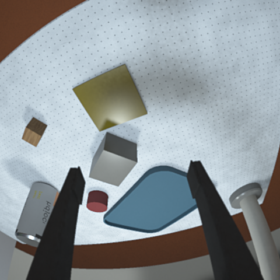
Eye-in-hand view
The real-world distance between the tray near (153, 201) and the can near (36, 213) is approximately 23.7 cm.
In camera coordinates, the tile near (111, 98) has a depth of 21.3 cm.
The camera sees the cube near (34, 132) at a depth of 21.2 cm.
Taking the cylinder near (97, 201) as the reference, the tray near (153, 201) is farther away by 5.0 cm.
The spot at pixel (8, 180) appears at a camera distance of 32.1 cm.
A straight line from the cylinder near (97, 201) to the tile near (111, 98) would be 20.3 cm long.
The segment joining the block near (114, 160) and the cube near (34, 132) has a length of 11.6 cm.
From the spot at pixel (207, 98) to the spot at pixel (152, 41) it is 10.3 cm.
